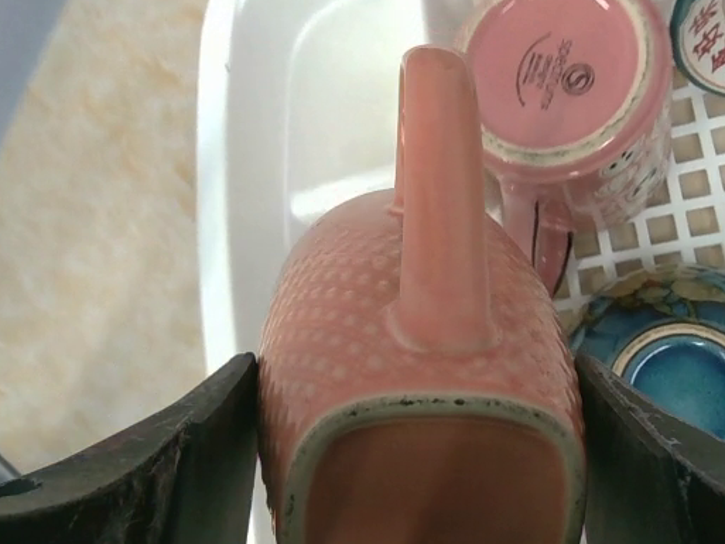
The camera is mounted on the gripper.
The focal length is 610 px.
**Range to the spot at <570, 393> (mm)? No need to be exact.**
Approximately 106 mm.

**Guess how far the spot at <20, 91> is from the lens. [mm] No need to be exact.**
I'd say 608 mm.

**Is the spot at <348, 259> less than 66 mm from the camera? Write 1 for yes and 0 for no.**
0

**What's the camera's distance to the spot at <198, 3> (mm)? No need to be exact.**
Looks like 477 mm.

